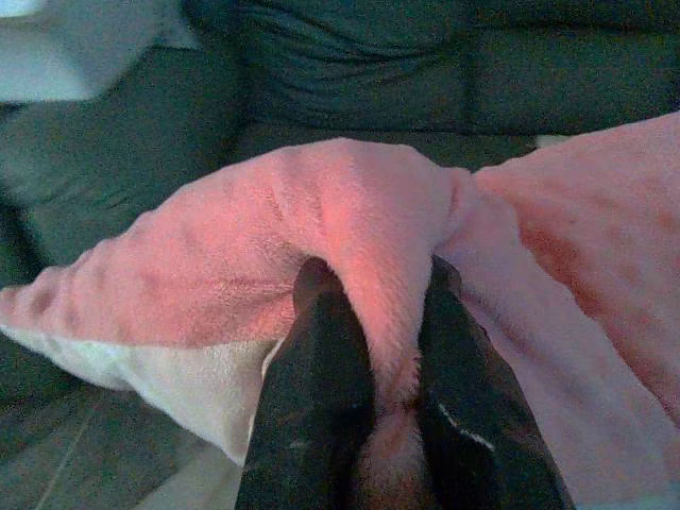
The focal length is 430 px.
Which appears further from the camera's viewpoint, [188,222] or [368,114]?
[368,114]

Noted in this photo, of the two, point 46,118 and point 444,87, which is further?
point 444,87

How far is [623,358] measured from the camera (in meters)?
0.119

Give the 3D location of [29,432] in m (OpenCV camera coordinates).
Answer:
(-0.619, 0.348, 0.845)

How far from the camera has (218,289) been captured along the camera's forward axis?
0.376 feet

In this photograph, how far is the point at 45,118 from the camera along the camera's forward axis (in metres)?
0.506

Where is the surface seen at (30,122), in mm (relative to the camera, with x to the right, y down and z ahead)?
(-366, -156, 499)

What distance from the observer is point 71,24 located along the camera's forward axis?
514 millimetres

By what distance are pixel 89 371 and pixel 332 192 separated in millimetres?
119

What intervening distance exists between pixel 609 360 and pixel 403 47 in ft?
3.008

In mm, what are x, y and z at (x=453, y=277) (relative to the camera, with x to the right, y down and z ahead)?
(21, 4, 82)

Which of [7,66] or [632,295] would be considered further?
[7,66]

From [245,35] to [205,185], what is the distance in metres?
0.874

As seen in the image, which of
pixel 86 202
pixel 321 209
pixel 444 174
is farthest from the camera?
pixel 86 202

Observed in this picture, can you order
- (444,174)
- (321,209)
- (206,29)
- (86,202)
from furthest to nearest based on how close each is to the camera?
(206,29) > (86,202) > (444,174) > (321,209)

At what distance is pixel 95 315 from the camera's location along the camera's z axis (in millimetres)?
144

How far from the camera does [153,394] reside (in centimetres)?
13.4

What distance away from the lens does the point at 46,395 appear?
88.1cm

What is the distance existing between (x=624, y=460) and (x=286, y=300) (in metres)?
0.086

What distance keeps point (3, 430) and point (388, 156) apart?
1075 millimetres

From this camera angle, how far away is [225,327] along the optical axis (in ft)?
0.378

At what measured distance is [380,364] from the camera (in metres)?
0.062

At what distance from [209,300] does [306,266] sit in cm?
3.8
